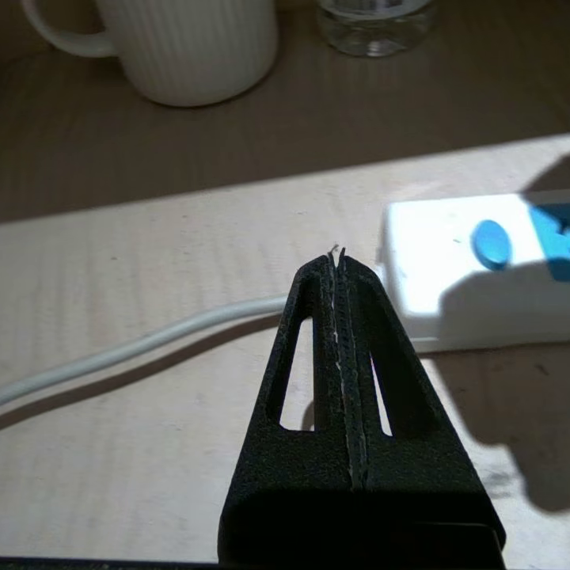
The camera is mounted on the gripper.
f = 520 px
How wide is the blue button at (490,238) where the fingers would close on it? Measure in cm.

1.3cm

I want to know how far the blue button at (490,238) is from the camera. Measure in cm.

17.4cm

